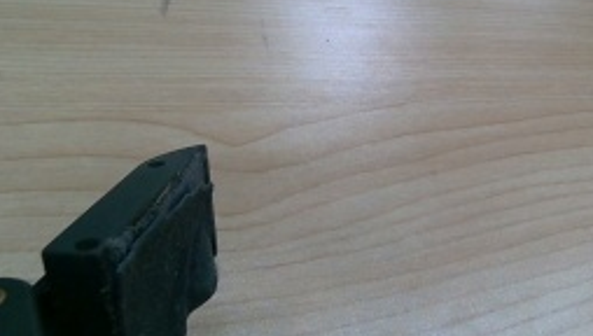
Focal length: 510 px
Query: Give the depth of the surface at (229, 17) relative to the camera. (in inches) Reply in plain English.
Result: Along the camera's viewing axis, the surface at (229, 17) is 7.5 inches out.
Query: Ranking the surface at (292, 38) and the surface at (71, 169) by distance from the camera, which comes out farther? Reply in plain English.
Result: Depth comparison of the surface at (292, 38) and the surface at (71, 169): the farther is the surface at (292, 38).
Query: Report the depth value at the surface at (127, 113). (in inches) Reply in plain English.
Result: The surface at (127, 113) lies at roughly 6.2 inches from the camera.
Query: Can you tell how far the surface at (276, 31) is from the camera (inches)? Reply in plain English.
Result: The z-distance from the camera to the surface at (276, 31) is 7.4 inches.
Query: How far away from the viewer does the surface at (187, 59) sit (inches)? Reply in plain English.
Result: From the viewpoint of this photo, the surface at (187, 59) is 6.9 inches away.
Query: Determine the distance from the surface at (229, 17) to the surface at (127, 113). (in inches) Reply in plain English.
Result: The real-world distance between the surface at (229, 17) and the surface at (127, 113) is approximately 2.3 inches.
